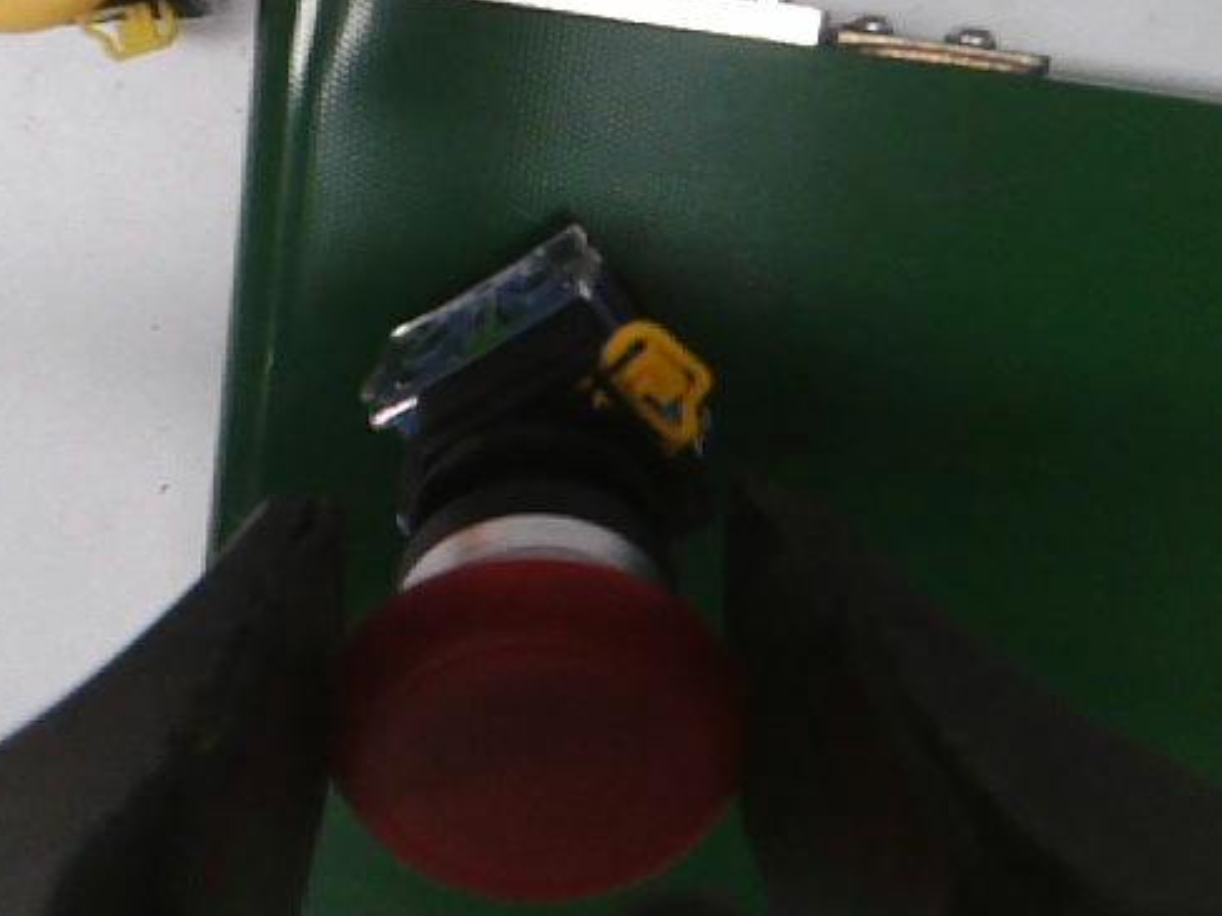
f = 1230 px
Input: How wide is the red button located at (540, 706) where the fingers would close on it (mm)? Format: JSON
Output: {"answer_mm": 37}
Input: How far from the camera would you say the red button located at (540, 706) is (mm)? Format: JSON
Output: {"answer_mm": 110}
